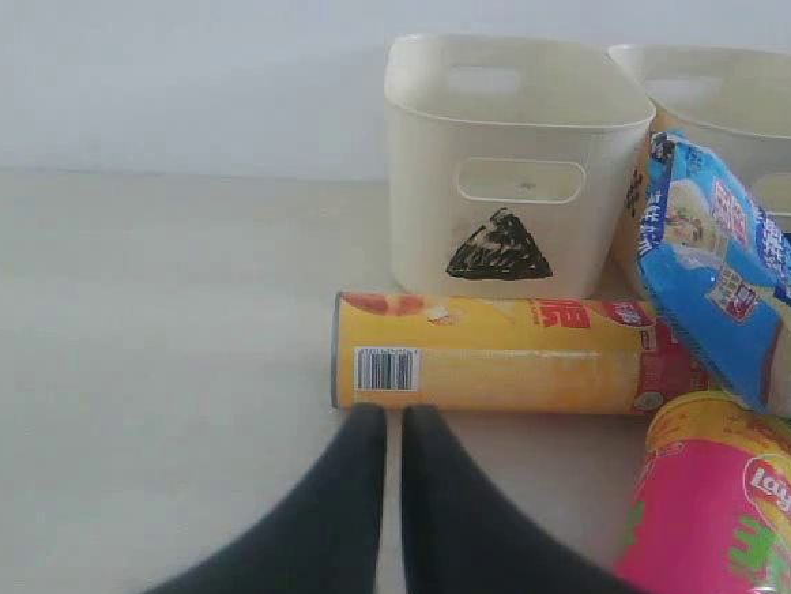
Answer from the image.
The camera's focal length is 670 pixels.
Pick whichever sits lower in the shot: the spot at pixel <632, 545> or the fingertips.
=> the spot at pixel <632, 545>
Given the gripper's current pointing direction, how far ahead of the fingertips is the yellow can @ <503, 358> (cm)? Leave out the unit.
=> 20.5
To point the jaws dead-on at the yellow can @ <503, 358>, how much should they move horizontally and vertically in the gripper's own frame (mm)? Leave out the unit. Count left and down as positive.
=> [-49, 77]
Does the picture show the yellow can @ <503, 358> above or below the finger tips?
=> above
